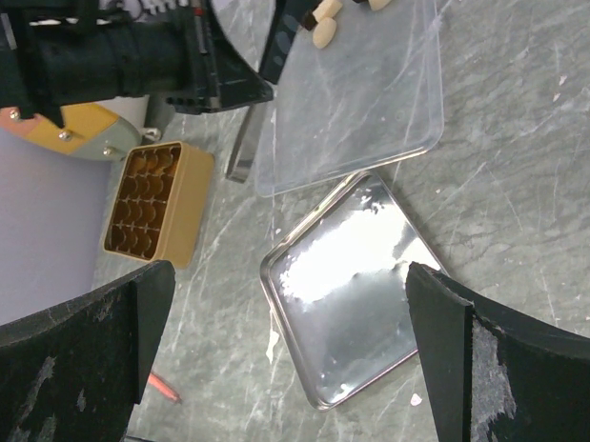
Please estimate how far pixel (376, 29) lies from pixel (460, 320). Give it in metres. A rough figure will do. Around 0.45 metres.
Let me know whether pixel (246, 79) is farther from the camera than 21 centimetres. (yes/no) Yes.
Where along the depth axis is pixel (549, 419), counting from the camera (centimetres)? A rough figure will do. Around 6 centimetres.
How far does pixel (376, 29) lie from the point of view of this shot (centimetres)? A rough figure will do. Around 47 centimetres.
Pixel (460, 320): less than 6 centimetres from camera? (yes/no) No.
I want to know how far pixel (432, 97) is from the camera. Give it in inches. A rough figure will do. Around 16 inches.
